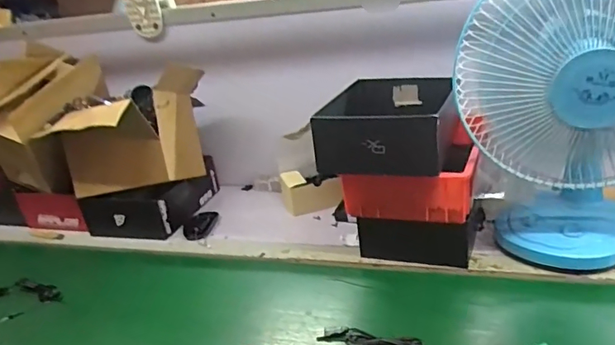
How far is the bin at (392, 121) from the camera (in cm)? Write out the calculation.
Edges: (310, 121), (458, 121)
Actual size ≈ 24.1 cm
Size in pixels = 458 − 310 = 148 px
Focal length ≈ 490 px
Depth = focal length × actual size / size in pixels = 490 × 24.1 / 148 = 79.8 cm
